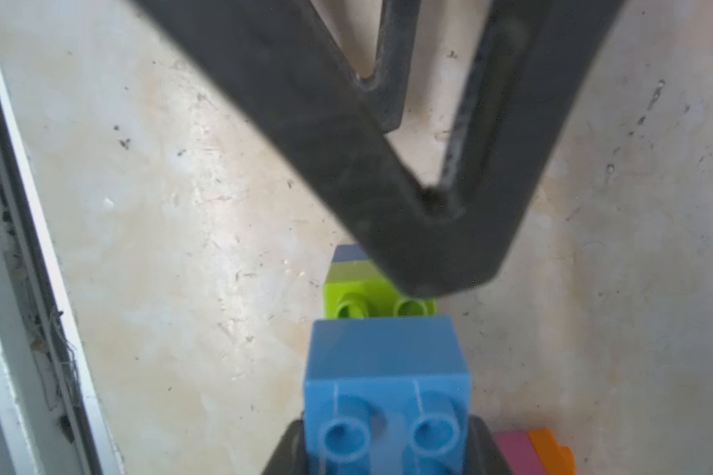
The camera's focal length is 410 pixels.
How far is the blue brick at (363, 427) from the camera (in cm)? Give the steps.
Physical size ≈ 3.0 cm
Opposite edges: (305, 427), (466, 427)
Size in the image = 466 − 305 = 161 px
Distance = focal length × physical size ÷ size in the image = 410 × 3.0 ÷ 161 = 7.6 cm
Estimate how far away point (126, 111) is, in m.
0.14
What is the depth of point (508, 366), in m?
0.16
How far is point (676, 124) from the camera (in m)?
0.15
